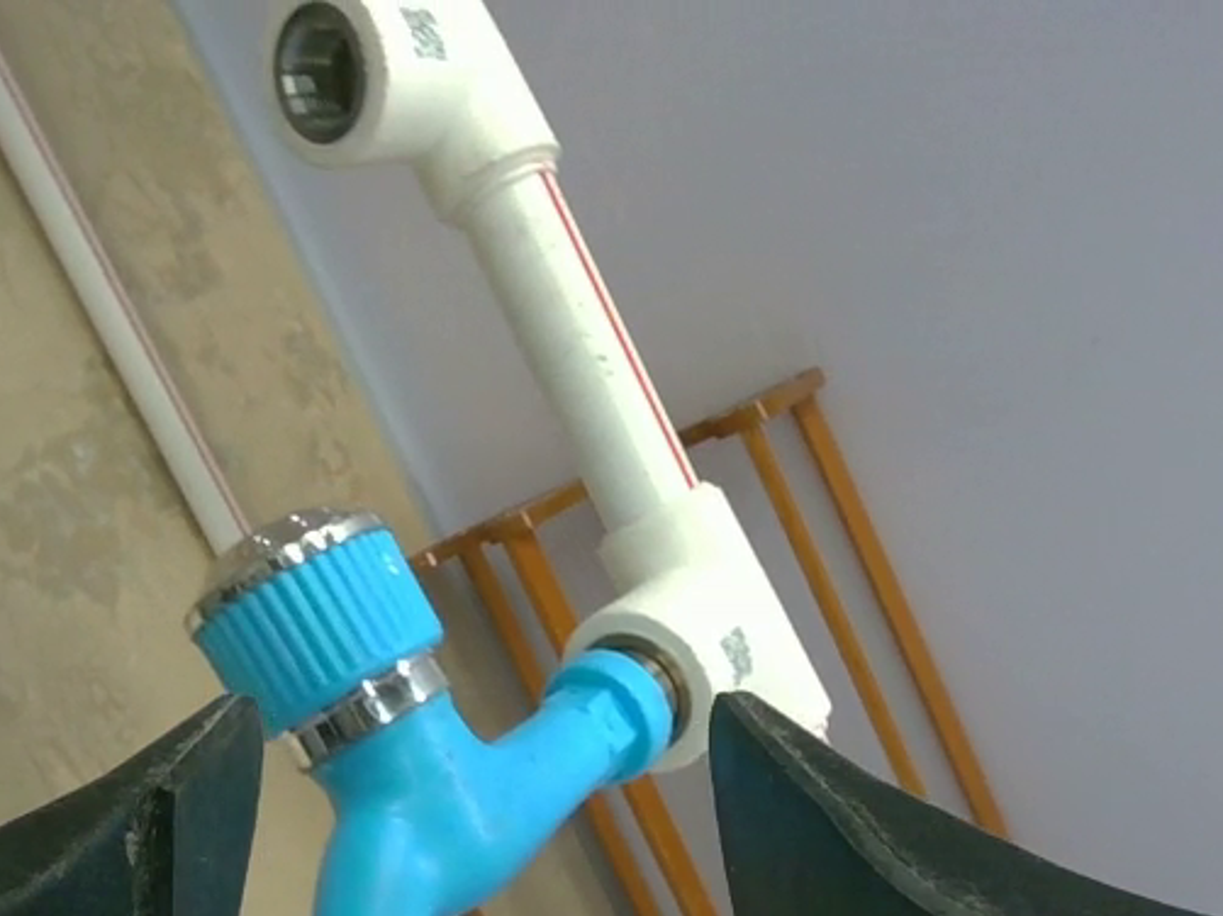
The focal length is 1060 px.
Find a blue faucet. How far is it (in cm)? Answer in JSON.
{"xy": [315, 627], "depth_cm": 16.5}
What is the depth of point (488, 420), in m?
0.753
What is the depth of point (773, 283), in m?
0.609
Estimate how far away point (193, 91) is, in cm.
75.4
